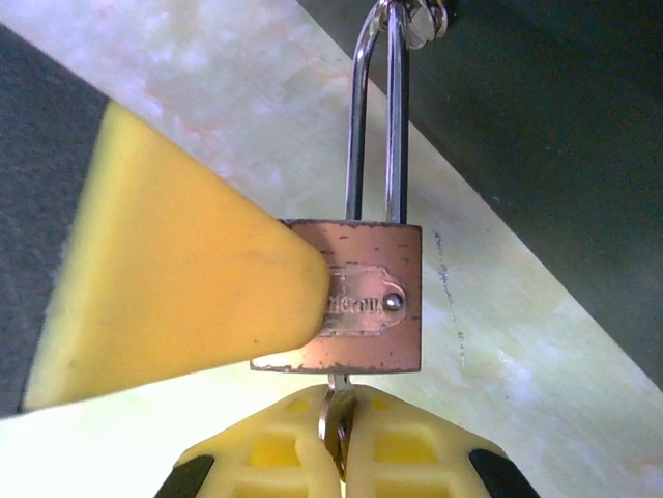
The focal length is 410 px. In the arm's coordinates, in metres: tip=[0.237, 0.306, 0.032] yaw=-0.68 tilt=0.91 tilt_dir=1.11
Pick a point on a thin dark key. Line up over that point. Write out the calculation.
Thin dark key: at (334, 416)
Spot straight below the gripper: (342, 407)
Gap right in the picture ~ 0.003 m
Gap up in the picture ~ -0.002 m
Picture right, in the arm's axes = (cos(yaw), sin(yaw)) = (cos(-0.68), sin(-0.68)) = (0.778, -0.629)
Picture up, in the arm's axes = (-sin(yaw), cos(yaw)) = (0.629, 0.778)
Move = gap right * picture right + gap up * picture up = 0.003 * (0.778, -0.629) + (-0.002) * (0.629, 0.778) = (0.001, -0.003) m
Target = tip + move = (0.237, 0.306) + (0.001, -0.003) = (0.238, 0.303) m
Length of the move = sqrt(0.001**2 + (-0.003)**2) = 0.003 m
Lined up before moving (within 0.02 m)? 0.003 < 0.02, so yes
